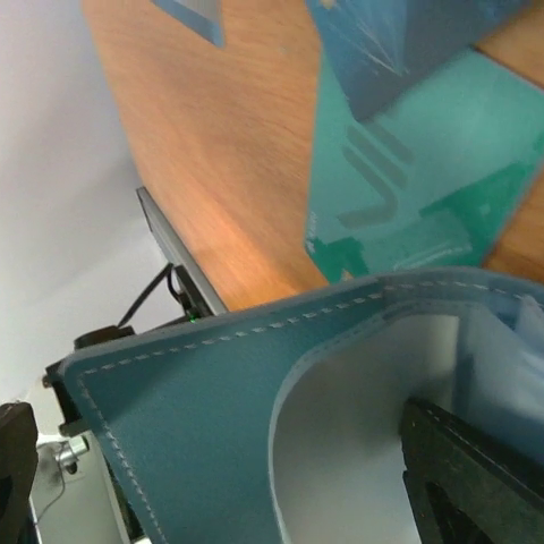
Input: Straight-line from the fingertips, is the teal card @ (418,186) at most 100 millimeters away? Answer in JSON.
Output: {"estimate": true}
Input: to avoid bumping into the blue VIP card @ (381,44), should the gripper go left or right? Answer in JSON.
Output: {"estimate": "left"}
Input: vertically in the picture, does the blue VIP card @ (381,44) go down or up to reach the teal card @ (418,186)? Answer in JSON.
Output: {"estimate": "down"}
